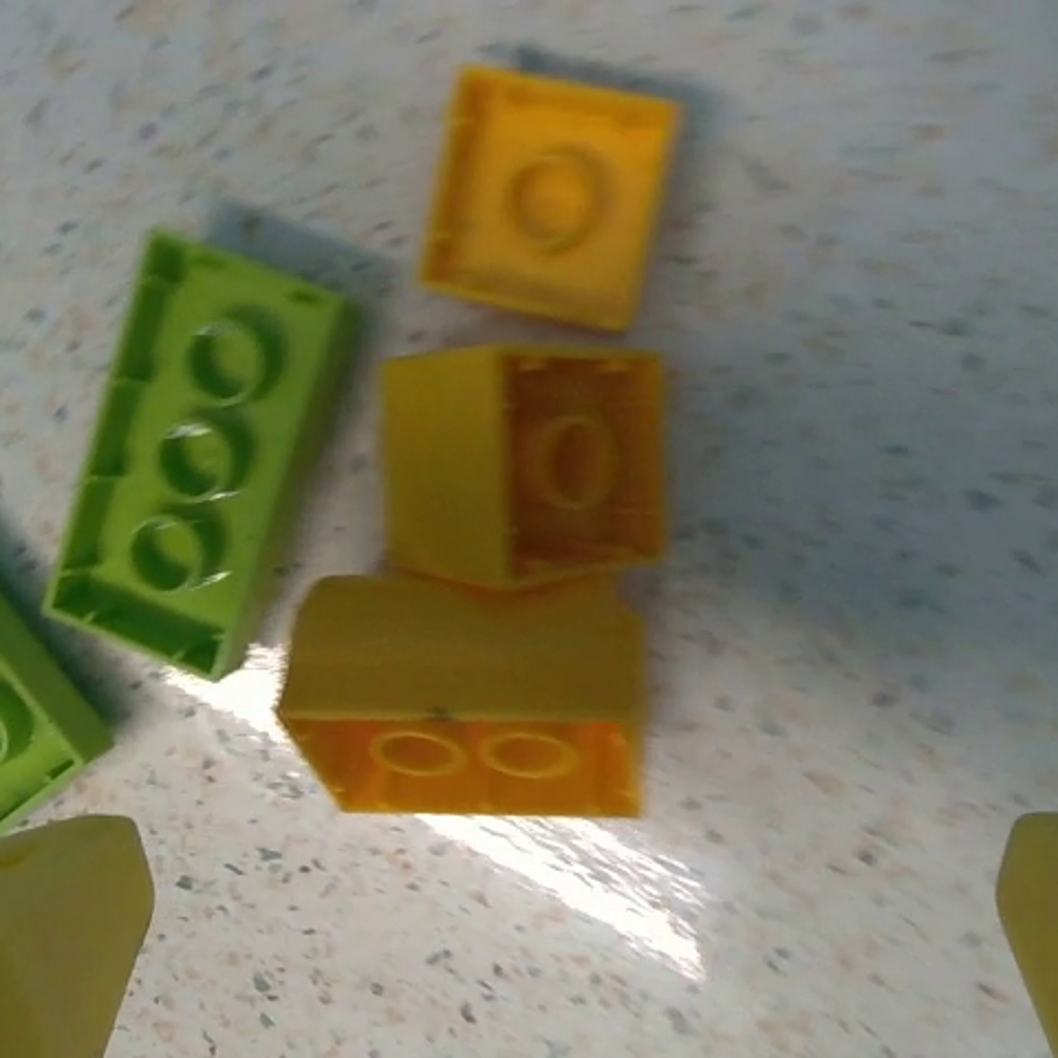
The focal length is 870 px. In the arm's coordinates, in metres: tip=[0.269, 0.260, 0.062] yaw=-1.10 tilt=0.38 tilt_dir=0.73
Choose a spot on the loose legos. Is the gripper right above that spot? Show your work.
Loose legos: at (523, 466)
Where the gripper would land: (589, 772)
Offset right in the image: about -0.009 m
Offset up in the image: about 0.042 m
Image right, in the arm's axes = (cos(yaw), sin(yaw)) = (cos(-1.10), sin(-1.10)) = (0.454, -0.891)
Image up, in the arm's axes = (-sin(yaw), cos(yaw)) = (0.891, 0.454)
Move = offset right * image right + offset up * image up = -0.009 * (0.454, -0.891) + 0.042 * (0.891, 0.454) = (0.033, 0.027) m
Target = tip + move = (0.269, 0.260) + (0.033, 0.027) = (0.302, 0.287) m
Distance to move = sqrt(0.033^2 + 0.027^2) = 0.043 m
Lined up (within 0.02 m)? 0.043 >= 0.02, so no
